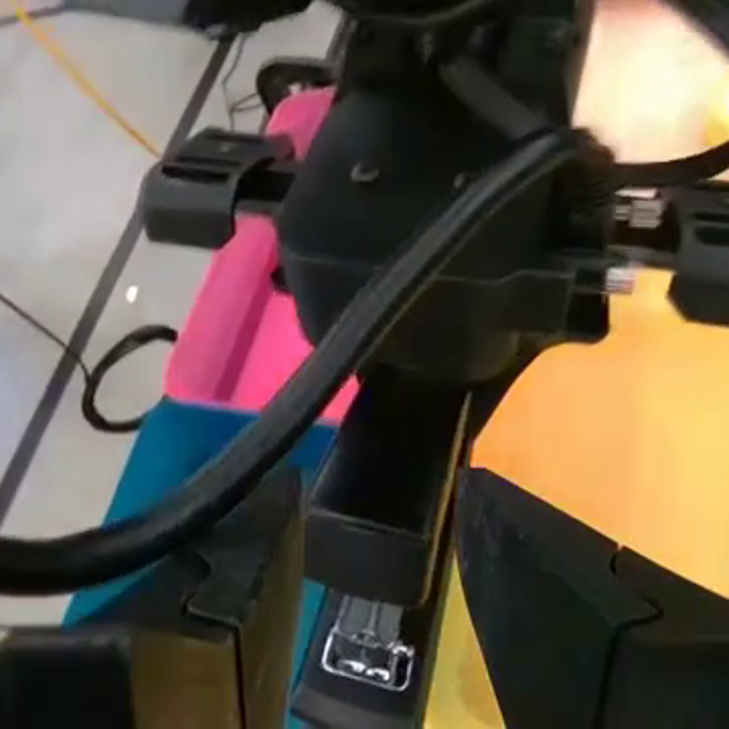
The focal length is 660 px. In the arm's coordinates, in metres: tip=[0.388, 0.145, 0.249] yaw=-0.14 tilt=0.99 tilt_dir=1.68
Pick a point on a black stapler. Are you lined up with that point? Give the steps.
Black stapler: pixel (381, 547)
Going straight down, the gripper lands at: (418, 546)
Offset right in the picture ≈ -0.007 m
Offset up in the picture ≈ 0.001 m
Picture right, in the arm's axes = (cos(yaw), sin(yaw)) = (cos(-0.14), sin(-0.14)) = (0.990, -0.140)
Picture up, in the arm's axes = (-sin(yaw), cos(yaw)) = (0.140, 0.990)
Move = offset right * picture right + offset up * picture up = -0.007 * (0.990, -0.140) + 0.001 * (0.140, 0.990) = (-0.007, 0.002) m
New position = tip + move = (0.388, 0.145) + (-0.007, 0.002) = (0.381, 0.147) m
Distance to move = sqrt((-0.007)^2 + 0.002^2) = 0.007 m
Lined up (within 0.02 m)? 0.007 < 0.02, so yes
